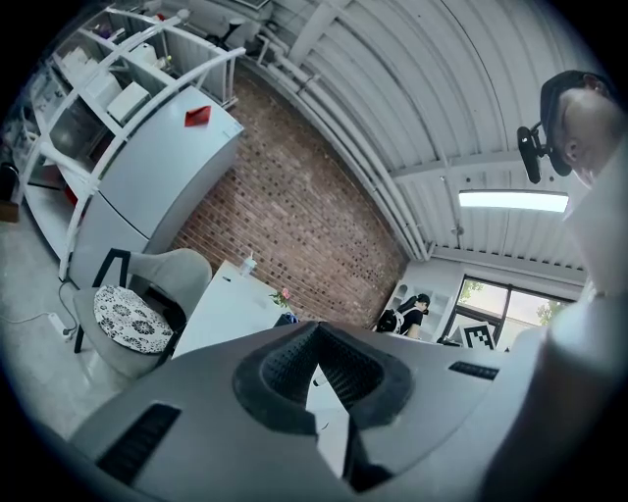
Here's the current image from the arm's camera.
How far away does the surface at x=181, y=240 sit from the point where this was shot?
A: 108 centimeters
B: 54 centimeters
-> A
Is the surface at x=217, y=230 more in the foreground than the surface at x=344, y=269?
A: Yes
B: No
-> A
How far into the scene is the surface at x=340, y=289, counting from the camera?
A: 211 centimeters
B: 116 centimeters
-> A
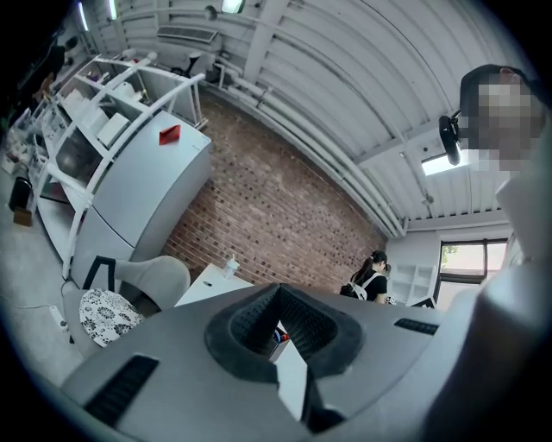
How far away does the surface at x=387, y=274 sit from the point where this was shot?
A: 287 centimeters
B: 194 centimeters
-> B
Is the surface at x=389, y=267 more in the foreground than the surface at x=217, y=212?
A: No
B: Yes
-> A
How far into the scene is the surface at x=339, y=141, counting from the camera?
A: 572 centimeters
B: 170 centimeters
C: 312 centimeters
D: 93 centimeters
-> B
